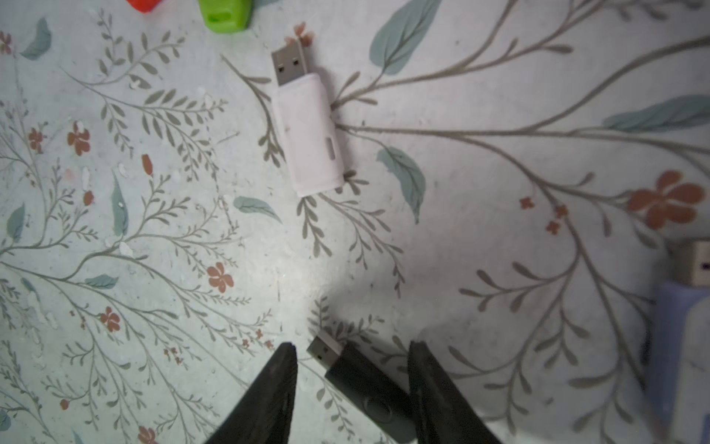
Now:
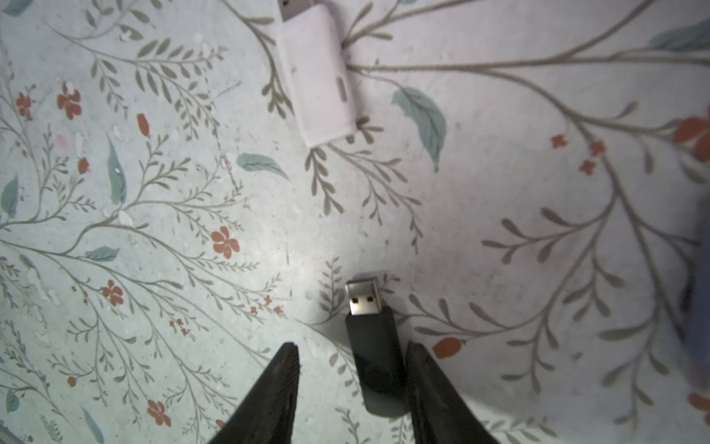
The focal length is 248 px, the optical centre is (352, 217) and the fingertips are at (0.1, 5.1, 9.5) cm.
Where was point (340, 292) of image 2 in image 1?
[327, 330]
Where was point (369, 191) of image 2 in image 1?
[355, 238]
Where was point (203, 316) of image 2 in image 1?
[197, 346]
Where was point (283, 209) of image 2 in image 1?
[275, 249]
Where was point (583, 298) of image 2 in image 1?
[553, 347]
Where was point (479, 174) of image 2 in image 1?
[455, 228]
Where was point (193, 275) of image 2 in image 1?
[189, 306]
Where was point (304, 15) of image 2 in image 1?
[298, 82]
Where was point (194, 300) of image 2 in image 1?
[189, 330]
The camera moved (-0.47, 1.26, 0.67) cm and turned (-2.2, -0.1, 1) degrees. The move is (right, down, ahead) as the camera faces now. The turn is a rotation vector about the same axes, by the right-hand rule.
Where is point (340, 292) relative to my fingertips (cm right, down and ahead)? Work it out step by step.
Same point in image 1: (327, 330)
Lens distortion: small, but non-square pixels can throw off triangulation
Estimated depth ~ 10.3 cm
Right of the camera ~ -0.5 cm
Down from the camera ~ 2.9 cm
From the fingertips = (right, down, depth) - fingertips = (-0.5, 2.9, 10.3) - (0.1, 5.1, 9.5) = (-0.6, -2.2, 0.8) cm
Between the fingers? no
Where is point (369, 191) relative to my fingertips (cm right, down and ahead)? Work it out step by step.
Same point in image 1: (355, 238)
Lens distortion: small, but non-square pixels can throw off triangulation
Estimated depth ~ 9.2 cm
Right of the camera = (x - centre x) * depth / focal length = (369 - 352) * 9.2 / 248 = 0.6 cm
Down from the camera = (y - centre y) * depth / focal length = (191 - 217) * 9.2 / 248 = -1.0 cm
From the fingertips = (right, down, depth) - fingertips = (0.6, -1.0, 9.2) - (0.1, 5.1, 9.5) = (0.5, -6.1, -0.3) cm
Between the fingers? no
